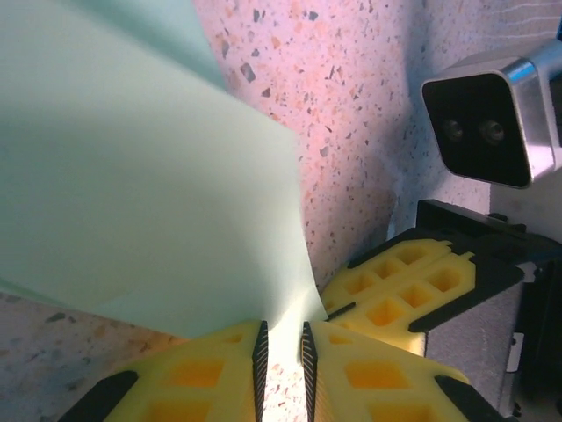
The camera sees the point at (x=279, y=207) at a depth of 9.6 centimetres.
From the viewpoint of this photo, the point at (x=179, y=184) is 7.0 centimetres away.
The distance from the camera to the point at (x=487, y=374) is 10.7 centimetres.
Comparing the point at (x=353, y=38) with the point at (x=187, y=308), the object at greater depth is the point at (x=353, y=38).
